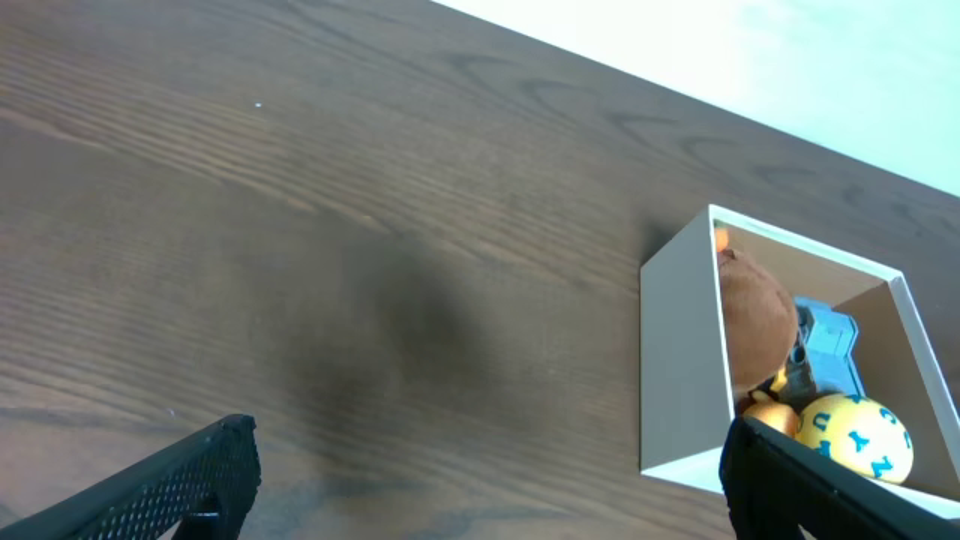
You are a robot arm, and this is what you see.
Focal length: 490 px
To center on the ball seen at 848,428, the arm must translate right.
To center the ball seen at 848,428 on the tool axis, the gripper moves 23.5cm right and 15.5cm down.
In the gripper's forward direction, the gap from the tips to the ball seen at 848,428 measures 16.4cm.
